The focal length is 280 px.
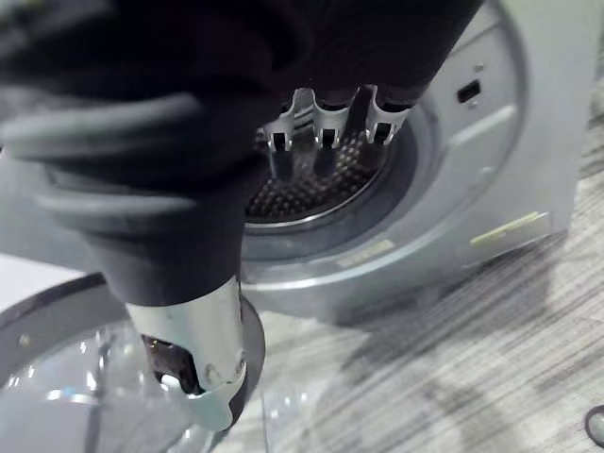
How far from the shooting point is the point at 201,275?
63 millimetres

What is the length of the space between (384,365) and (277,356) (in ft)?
1.012

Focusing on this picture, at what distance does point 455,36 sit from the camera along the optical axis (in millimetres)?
80

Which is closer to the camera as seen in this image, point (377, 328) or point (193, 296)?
point (193, 296)

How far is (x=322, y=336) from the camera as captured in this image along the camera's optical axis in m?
0.735

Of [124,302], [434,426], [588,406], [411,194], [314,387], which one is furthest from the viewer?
[314,387]

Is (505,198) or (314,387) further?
(314,387)

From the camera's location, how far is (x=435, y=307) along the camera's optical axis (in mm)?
593

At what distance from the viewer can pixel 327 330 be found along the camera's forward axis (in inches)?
28.73

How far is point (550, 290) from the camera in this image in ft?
1.604

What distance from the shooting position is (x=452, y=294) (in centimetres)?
58.1

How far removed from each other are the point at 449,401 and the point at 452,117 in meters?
0.524

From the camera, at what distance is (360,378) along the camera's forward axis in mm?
641

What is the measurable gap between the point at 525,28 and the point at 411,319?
1.777 feet

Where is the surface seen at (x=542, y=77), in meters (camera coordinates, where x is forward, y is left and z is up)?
(0.220, -0.195, 0.125)

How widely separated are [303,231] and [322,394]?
1.522 ft

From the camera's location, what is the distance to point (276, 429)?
2.406 ft

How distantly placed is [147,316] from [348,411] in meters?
0.699

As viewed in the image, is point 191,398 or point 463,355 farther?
point 463,355

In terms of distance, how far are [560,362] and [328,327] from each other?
440 millimetres

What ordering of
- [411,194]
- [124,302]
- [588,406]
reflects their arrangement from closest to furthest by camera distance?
[124,302] → [411,194] → [588,406]

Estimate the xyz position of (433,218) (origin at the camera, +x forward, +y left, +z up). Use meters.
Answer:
(0.355, -0.174, 0.023)

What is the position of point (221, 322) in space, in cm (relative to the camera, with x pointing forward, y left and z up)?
(7.4, 1.9, -2.2)
